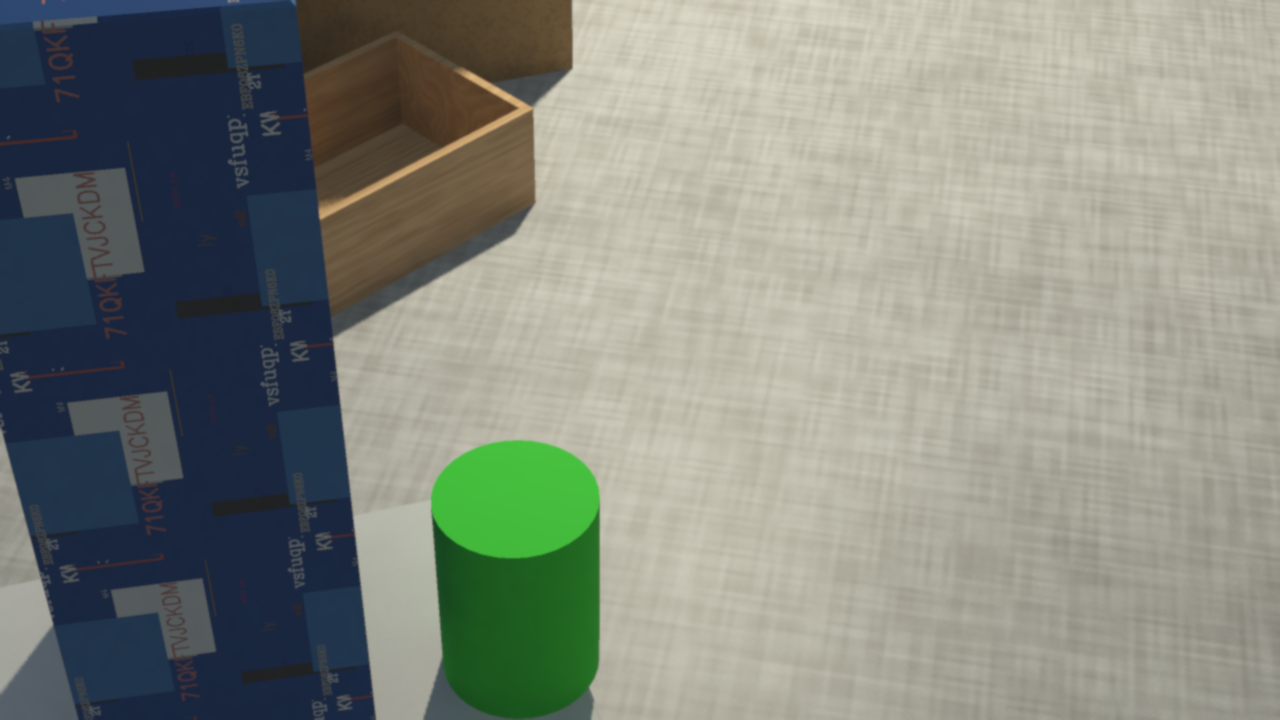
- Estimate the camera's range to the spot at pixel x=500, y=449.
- around 450 mm
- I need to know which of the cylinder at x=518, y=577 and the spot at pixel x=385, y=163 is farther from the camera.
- the spot at pixel x=385, y=163
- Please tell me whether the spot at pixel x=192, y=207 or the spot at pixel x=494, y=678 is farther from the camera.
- the spot at pixel x=494, y=678
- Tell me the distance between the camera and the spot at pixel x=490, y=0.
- around 825 mm
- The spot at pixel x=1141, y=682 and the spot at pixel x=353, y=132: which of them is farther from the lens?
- the spot at pixel x=353, y=132
